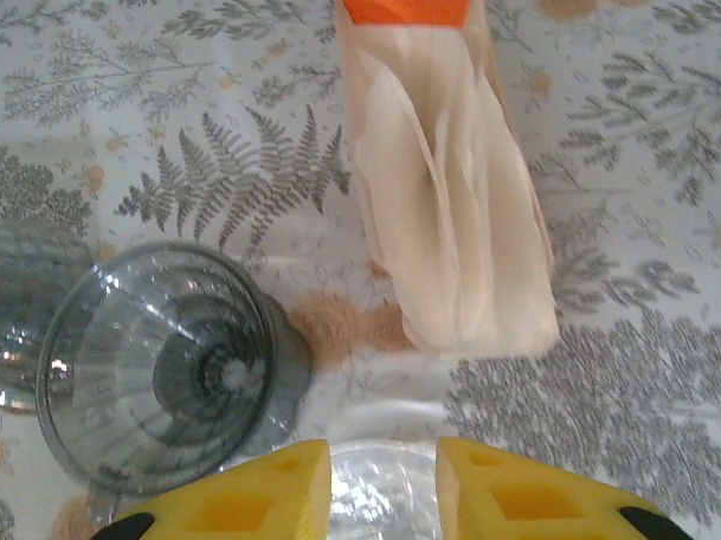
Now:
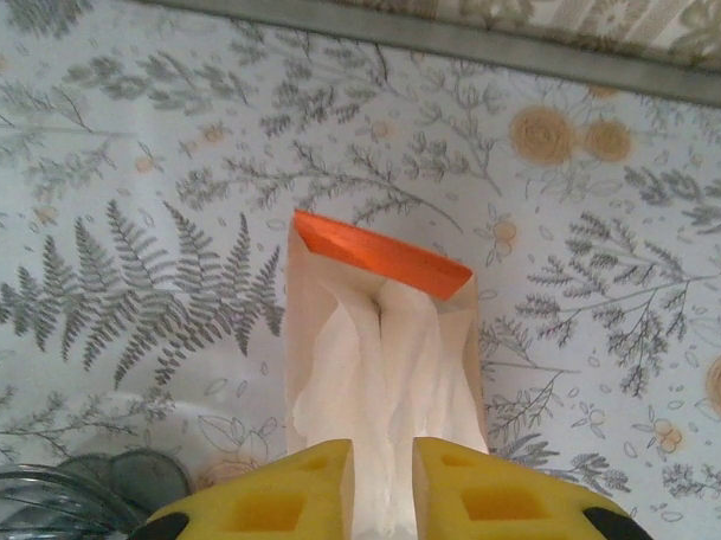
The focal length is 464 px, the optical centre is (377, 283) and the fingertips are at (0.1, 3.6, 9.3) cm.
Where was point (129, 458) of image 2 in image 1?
[236, 296]
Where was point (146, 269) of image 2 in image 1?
[235, 159]
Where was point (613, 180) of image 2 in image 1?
[642, 20]
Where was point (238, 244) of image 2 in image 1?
[307, 129]
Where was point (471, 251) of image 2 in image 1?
[511, 104]
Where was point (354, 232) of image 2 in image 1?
out of view
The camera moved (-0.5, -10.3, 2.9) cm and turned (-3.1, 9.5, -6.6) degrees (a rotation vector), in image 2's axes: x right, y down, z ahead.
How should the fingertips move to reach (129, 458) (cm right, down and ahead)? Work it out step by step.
Same point in image 1: (236, 296)
Lens distortion: small
Corrected for the turn = (236, 296) rotated by (3.1, -9.5, 6.6) degrees = (147, 249)
Disparity in y = 249 - 458 = -209 px
Pixels from centre = 249 - 283 = -34 px
Depth = (focal length * move down - pixels from centre * move ahead) / disparity = (464 * (-10.3) - (-34) * 2.9) / (-209) = (-4779.2 - (-98.6)) / (-209) = -4680.6 / (-209) = 22.4 cm
Right of the camera ~ -12.1 cm
Down from the camera ~ 8.6 cm
Offset = (right, down, depth) - fingertips = (-12.1, 8.6, 22.4) - (0.1, 3.6, 9.3) = (-12.2, 5.0, 13.1) cm
Between the fingers? no
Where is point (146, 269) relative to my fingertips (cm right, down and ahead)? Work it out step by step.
Same point in image 1: (235, 159)
Lens distortion: small
Corrected for the turn = (235, 159) rotated by (3.1, -9.5, 6.6) degrees = (161, 101)
Disparity in y = 101 - 269 = -168 px
Pixels from centre = 101 - 283 = -182 px
Depth = (focal length * move down - pixels from centre * move ahead) / disparity = (464 * (-10.3) - (-182) * 2.9) / (-168) = (-4779.2 - (-527.8)) / (-168) = -4251.4 / (-168) = 25.3 cm
Right of the camera = (x - centre x) * depth / focal length = (146 - 377) * 25.3 / 464 = -12.6 cm
Down from the camera = (y - centre y) * depth / focal length = (269 - 283) * 25.3 / 464 = -0.8 cm
Offset = (right, down, depth) - fingertips = (-12.6, -0.8, 25.3) - (0.1, 3.6, 9.3) = (-12.7, -4.4, 16.0) cm
Between the fingers? no
